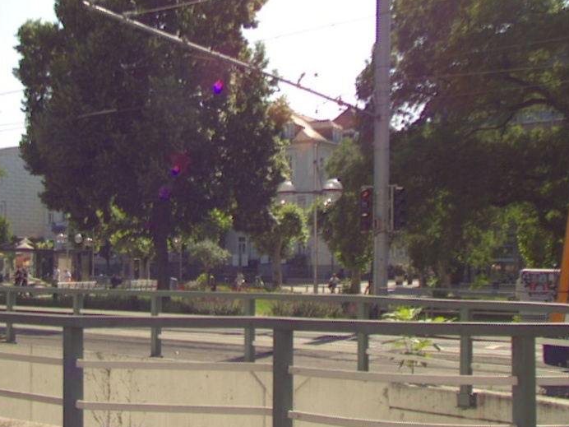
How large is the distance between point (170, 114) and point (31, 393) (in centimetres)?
1667

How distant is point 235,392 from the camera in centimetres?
987

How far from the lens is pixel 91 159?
3066 centimetres

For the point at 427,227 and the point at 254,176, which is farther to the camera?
the point at 427,227

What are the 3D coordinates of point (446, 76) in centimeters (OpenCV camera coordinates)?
(698, -594, 3937)

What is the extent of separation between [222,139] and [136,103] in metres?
3.55

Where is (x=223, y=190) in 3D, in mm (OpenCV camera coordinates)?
(-2264, -821, 29736)

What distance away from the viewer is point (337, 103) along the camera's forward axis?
1934 centimetres

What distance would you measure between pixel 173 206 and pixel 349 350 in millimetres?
12820

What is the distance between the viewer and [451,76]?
39483mm

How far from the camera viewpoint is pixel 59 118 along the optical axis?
92.6 feet

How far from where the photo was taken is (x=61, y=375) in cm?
1135

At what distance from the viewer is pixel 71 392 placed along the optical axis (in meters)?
11.2

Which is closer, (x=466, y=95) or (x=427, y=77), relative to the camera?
(x=466, y=95)

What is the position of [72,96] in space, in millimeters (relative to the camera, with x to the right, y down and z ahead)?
(-7194, -3909, 27307)

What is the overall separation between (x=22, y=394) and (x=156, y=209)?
20.2 meters

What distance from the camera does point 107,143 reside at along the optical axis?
1093 inches

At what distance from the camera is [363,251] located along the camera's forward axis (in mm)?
48117

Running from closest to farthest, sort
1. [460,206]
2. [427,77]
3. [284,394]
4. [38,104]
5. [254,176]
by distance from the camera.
[284,394] < [254,176] < [38,104] < [460,206] < [427,77]

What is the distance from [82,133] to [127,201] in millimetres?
6073

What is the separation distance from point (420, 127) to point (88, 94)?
18.6 m

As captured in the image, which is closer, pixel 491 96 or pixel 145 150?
pixel 145 150

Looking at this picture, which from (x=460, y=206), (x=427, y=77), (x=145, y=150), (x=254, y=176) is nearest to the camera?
(x=145, y=150)
